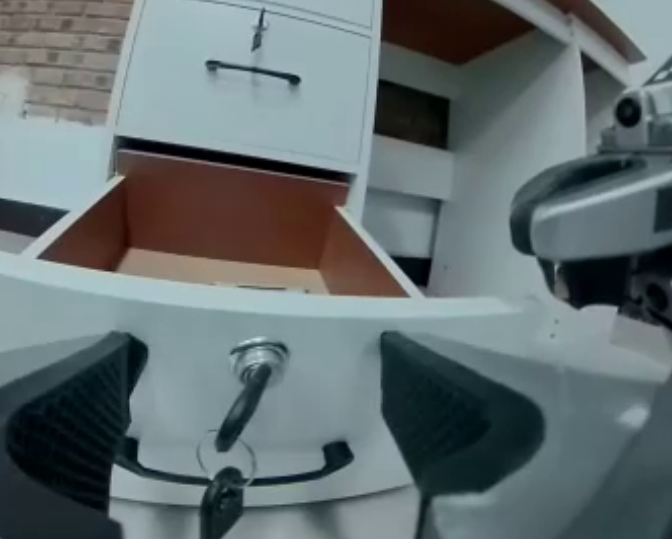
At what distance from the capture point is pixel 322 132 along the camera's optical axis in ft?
1.138

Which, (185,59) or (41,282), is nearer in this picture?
(41,282)

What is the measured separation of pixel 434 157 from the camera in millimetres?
891

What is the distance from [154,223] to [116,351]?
31.6 centimetres

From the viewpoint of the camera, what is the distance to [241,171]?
1.082 ft

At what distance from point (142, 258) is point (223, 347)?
0.310 metres

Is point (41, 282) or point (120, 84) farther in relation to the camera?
point (120, 84)

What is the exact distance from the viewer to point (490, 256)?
0.818 m

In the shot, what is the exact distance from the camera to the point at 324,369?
111 millimetres

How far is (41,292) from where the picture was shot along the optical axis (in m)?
0.071

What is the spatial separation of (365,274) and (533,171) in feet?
2.025

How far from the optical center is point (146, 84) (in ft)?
0.839

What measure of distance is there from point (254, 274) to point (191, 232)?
9.6cm

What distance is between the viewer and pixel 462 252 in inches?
35.85

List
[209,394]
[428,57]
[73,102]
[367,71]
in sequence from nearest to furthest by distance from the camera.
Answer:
[209,394], [367,71], [73,102], [428,57]

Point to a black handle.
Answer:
(292,477)

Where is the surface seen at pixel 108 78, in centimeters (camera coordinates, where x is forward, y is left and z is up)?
(60.1, 64.7, 52.9)

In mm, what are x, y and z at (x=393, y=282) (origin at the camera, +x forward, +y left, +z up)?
(271, -49, -12)
